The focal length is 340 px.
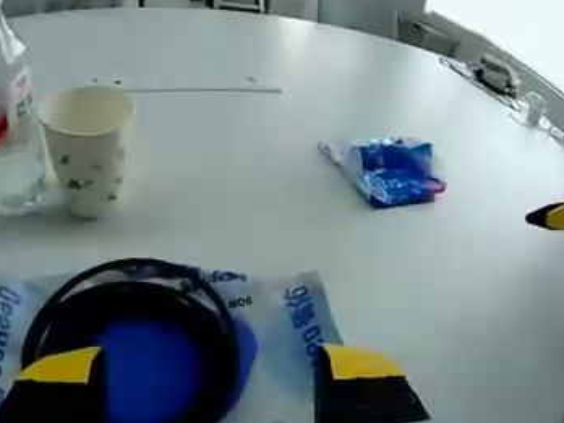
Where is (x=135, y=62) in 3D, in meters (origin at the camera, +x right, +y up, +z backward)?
(-0.217, 0.232, -0.456)

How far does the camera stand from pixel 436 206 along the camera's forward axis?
36.0 cm

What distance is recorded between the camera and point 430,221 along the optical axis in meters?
0.337

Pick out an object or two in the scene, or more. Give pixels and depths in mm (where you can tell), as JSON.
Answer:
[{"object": "paper cup", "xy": [86, 148], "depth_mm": 177}, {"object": "coiled black cable", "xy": [153, 358]}]

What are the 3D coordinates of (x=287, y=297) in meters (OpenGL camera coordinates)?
(0.005, -0.055, -0.216)

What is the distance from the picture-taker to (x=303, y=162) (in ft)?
1.151

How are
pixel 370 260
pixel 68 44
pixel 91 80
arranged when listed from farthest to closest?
pixel 68 44 > pixel 91 80 > pixel 370 260

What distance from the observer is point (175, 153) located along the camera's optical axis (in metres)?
0.309

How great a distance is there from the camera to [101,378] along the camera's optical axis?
0.280 feet

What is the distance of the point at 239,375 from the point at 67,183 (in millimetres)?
164

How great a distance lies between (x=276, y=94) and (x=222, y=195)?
24.0 cm

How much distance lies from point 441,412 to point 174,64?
53.9 cm

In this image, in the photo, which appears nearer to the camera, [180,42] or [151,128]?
[151,128]

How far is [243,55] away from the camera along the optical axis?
1.871ft

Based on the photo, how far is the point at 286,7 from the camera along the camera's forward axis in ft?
9.856

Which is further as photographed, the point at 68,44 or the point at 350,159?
the point at 68,44

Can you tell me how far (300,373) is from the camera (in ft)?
0.572

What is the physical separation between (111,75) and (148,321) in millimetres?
387
